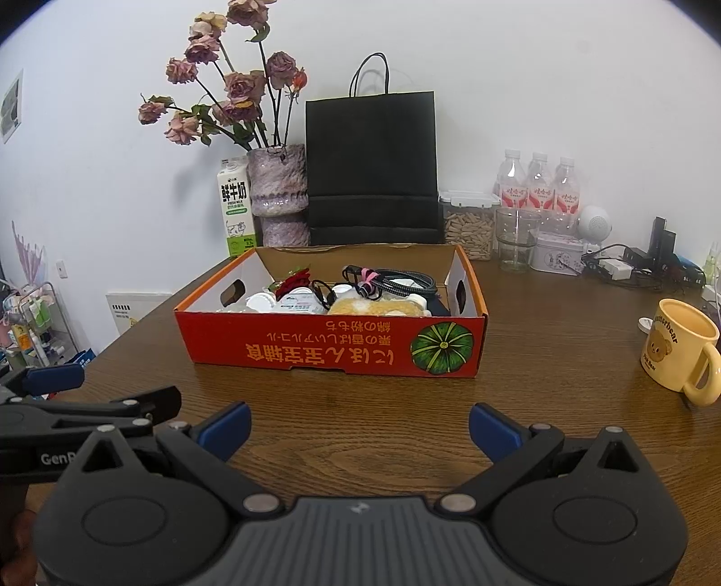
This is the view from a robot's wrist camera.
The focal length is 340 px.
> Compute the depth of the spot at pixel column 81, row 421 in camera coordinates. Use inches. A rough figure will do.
Around 4 inches.
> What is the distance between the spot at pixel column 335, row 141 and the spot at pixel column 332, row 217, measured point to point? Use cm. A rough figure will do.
Straight line: 15 centimeters.
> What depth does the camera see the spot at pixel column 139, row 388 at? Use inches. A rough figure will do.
I'd say 13 inches.
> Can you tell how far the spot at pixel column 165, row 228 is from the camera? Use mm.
Depth: 875 millimeters.
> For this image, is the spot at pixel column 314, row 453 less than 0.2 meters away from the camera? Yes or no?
No
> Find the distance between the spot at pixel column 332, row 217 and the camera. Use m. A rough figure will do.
It's 0.64 meters away.
